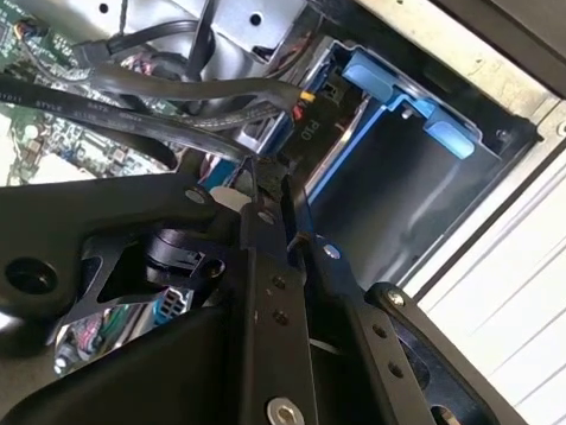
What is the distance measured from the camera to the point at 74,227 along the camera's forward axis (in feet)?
0.262

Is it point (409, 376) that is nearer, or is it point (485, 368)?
point (409, 376)

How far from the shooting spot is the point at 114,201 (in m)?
0.092

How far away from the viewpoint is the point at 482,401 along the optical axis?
0.093 m

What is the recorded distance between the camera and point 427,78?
5.89 inches

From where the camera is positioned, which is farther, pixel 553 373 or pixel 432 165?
pixel 553 373

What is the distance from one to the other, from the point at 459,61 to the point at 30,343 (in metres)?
0.125

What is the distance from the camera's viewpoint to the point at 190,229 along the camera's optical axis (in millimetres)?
104

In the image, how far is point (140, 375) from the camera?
67mm

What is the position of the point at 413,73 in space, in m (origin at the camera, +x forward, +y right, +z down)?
(0.150, 0.041, -0.044)

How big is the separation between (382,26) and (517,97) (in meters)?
0.046

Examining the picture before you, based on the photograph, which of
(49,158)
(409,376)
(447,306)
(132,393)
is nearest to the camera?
(132,393)

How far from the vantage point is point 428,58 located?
0.482ft

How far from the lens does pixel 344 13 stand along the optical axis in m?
0.155

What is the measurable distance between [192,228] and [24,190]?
36 millimetres

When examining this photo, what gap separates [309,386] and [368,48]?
0.114m

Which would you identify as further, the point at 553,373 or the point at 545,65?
the point at 553,373

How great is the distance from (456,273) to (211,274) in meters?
0.282

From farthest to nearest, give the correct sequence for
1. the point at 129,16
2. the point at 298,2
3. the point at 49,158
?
the point at 49,158
the point at 129,16
the point at 298,2

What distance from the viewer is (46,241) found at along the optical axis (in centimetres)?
7.4

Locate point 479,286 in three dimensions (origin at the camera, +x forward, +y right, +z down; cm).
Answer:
(35.1, 14.4, 5.4)

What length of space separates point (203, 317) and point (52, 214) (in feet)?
0.106

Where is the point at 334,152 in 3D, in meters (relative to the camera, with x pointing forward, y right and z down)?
(0.165, 0.018, -0.021)
